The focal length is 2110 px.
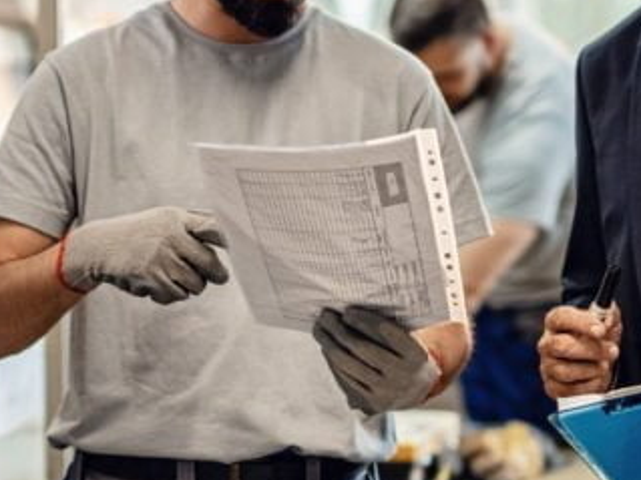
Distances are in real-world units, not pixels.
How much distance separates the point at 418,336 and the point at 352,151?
1.23 feet

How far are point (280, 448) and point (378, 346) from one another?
18 cm

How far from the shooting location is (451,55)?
16.4 ft

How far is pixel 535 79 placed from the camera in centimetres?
518

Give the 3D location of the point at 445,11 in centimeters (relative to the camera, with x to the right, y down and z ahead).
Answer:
(29, -53, 495)

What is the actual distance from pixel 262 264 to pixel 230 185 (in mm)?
104

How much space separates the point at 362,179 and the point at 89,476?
20.5 inches

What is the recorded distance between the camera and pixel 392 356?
2.21 meters

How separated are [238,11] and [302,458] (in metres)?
0.51

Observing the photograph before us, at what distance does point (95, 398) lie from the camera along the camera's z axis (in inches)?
92.6

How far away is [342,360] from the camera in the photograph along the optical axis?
2.24 metres

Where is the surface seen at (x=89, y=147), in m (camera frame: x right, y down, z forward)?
(-0.26, -0.11, 2.40)

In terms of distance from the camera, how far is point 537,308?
16.8 feet

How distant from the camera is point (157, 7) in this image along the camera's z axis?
2.47 meters

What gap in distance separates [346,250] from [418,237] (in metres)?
0.08

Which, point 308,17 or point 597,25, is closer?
point 308,17

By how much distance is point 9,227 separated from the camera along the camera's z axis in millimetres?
2370

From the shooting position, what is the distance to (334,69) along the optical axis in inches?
95.7

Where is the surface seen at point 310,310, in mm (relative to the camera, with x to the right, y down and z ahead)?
(-11, 74, 2233)
